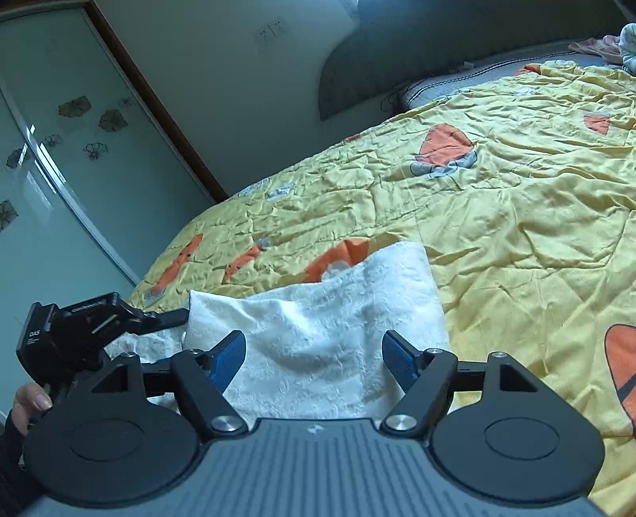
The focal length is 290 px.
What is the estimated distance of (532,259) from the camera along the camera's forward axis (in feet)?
0.61

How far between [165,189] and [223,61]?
0.73 metres

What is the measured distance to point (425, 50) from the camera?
3.295 ft

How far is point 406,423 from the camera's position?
0.188ft

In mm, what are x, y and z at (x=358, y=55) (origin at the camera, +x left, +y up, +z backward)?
(-202, 949, -1089)

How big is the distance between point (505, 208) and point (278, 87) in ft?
4.50

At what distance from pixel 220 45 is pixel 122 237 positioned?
1044 mm

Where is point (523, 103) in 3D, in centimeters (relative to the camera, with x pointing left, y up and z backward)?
(-37.1, 28.7, -37.2)

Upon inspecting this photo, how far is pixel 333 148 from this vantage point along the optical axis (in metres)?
0.70

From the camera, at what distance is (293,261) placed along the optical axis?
36.8cm

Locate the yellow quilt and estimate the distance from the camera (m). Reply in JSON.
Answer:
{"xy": [516, 199], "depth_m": 0.234}

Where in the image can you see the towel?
[318, 317]

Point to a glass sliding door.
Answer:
(60, 159)

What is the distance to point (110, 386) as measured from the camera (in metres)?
0.07

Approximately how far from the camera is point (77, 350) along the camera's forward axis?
0.20m

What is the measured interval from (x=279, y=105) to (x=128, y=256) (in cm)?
100.3

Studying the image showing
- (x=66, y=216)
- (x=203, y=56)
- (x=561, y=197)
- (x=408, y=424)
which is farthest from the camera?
(x=203, y=56)

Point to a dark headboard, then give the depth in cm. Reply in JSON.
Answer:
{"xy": [397, 47], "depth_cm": 102.7}

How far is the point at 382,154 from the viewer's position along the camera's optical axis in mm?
500

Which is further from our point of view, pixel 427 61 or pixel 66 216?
pixel 427 61

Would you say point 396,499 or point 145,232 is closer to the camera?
point 396,499
